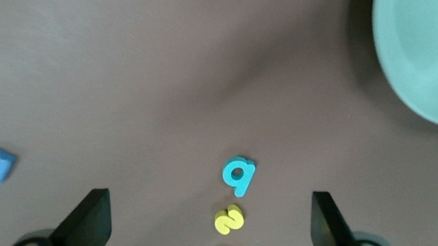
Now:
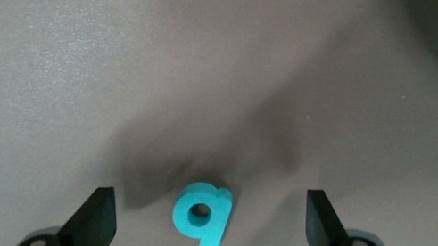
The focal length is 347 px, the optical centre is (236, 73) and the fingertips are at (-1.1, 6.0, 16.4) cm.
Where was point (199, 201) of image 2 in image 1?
[237, 166]
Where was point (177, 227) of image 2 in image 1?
[224, 179]
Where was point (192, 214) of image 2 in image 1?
[233, 173]
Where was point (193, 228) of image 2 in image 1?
[232, 181]
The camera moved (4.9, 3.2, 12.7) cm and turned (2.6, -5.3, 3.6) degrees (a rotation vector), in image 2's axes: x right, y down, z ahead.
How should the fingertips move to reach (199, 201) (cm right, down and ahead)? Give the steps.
Match in image 1: (237, 166)
Lens distortion: small
With the camera's turn undone = (237, 166) rotated by (-2.6, 5.3, -3.6) degrees = (276, 182)
Disparity in x = 276 - 199 = 77 px
Pixels from centre = 276 - 236 = 40 px
Depth = (focal length × move right - pixels from centre × move ahead) / disparity = (347 × 4.9 - 40 × 12.7) / 77 = (1700.3 - 508) / 77 = 1192.3 / 77 = 15.5 cm
Right of the camera = (x - centre x) × depth / focal length = (199 - 236) × 15.5 / 347 = -1.7 cm
Down from the camera = (y - centre y) × depth / focal length = (201 - 73) × 15.5 / 347 = 5.7 cm
Offset = (right, down, depth) - fingertips = (-1.7, 5.7, 15.5) - (-1.1, 6.0, 16.4) = (-0.6, -0.3, -0.9) cm
Is that point where the fingertips would close? yes
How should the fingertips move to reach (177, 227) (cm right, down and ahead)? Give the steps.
Match in image 1: (224, 179)
Lens distortion: small
With the camera's turn undone = (224, 179) rotated by (-2.6, 5.3, -3.6) degrees = (263, 196)
Disparity in x = 263 - 177 = 86 px
Pixels from centre = 263 - 236 = 27 px
Depth = (focal length × move right - pixels from centre × move ahead) / disparity = (347 × 4.9 - 27 × 12.7) / 86 = (1700.3 - 342.9) / 86 = 1357.4 / 86 = 15.8 cm
Right of the camera = (x - centre x) × depth / focal length = (177 - 236) × 15.8 / 347 = -2.7 cm
Down from the camera = (y - centre y) × depth / focal length = (227 - 73) × 15.8 / 347 = 7.0 cm
Offset = (right, down, depth) - fingertips = (-2.7, 7.0, 15.8) - (-1.1, 6.0, 16.4) = (-1.6, 1.0, -0.6) cm
Is that point where the fingertips would close? maybe
